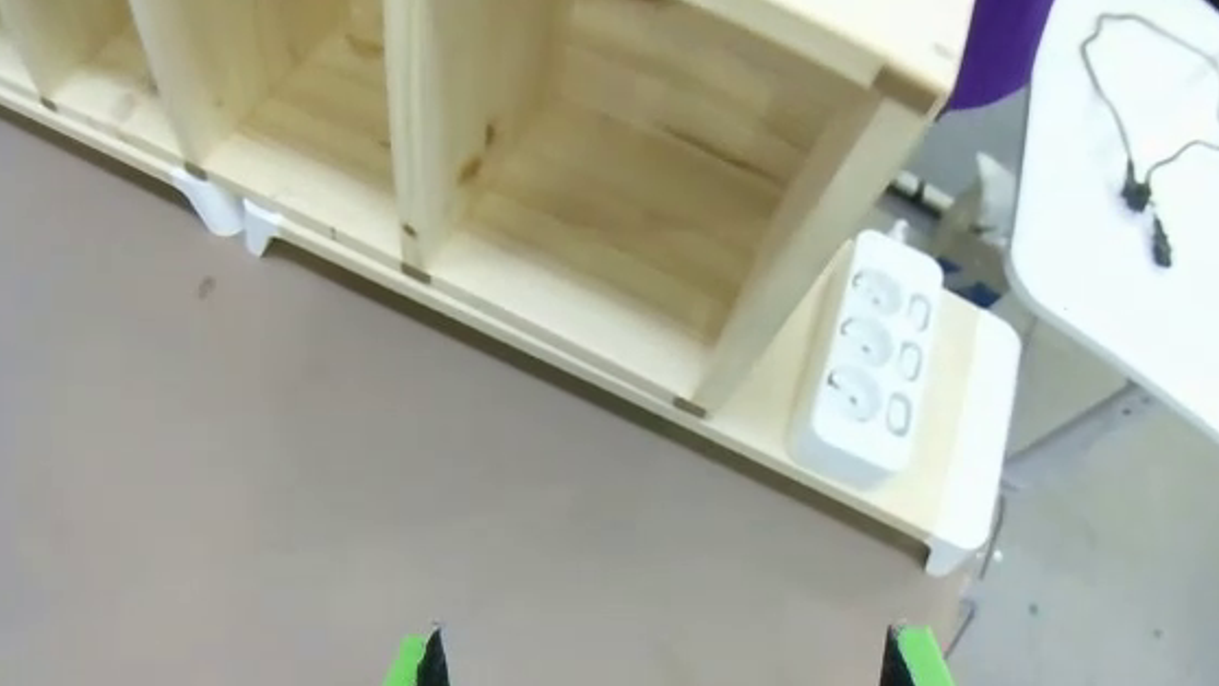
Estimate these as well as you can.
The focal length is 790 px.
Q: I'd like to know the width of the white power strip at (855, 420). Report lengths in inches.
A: 3.1 in
